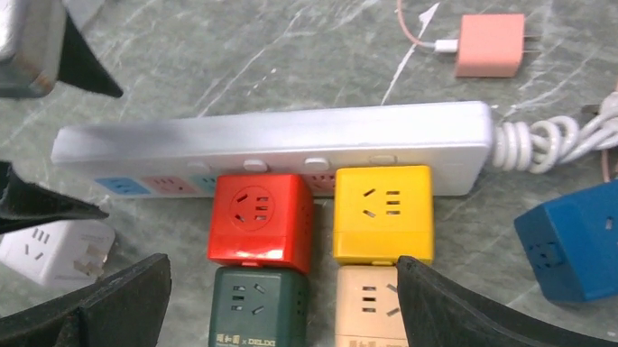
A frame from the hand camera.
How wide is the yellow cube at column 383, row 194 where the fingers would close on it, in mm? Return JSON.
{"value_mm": 58}
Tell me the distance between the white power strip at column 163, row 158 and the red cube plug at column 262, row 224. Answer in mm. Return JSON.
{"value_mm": 81}
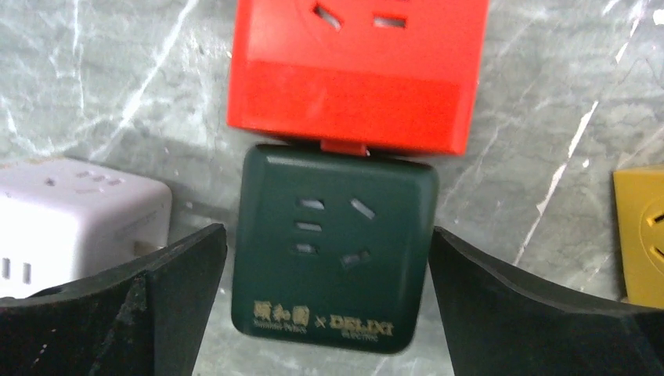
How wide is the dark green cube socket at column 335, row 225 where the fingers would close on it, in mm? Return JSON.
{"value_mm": 54}
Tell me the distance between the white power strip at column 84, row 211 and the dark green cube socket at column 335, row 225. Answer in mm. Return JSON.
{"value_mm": 78}
